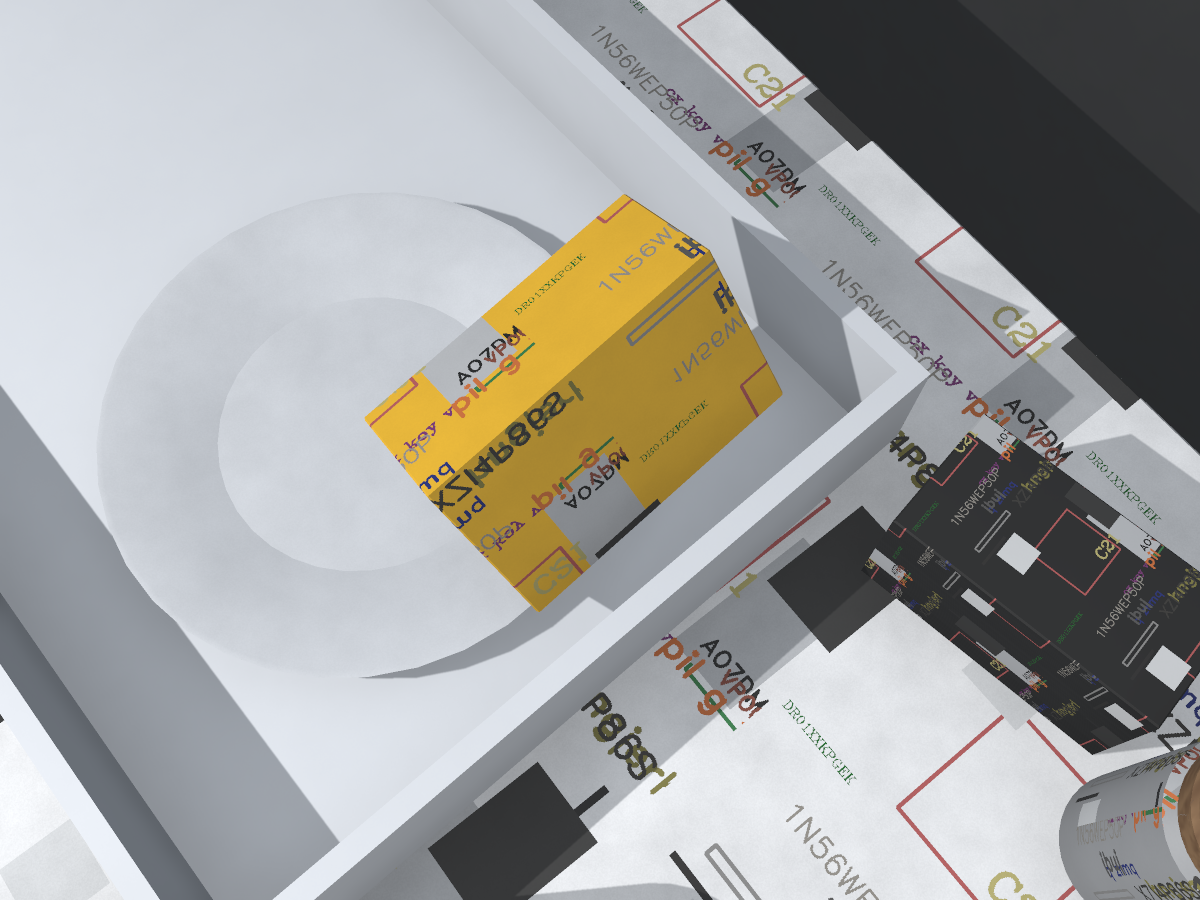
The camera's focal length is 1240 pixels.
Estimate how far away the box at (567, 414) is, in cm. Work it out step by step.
Physical size ≈ 15.1 cm
Edge pixels: (448, 518), (724, 279)
Apparent size = √((724 − 448)² + (518 − 279)²) = 365 px
Distance from the camera = focal length × physical size ÷ apparent size = 1240 × 15.1 ÷ 365 = 51.3 cm
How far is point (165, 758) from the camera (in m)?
0.573
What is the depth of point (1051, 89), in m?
1.063
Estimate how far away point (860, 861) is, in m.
0.554
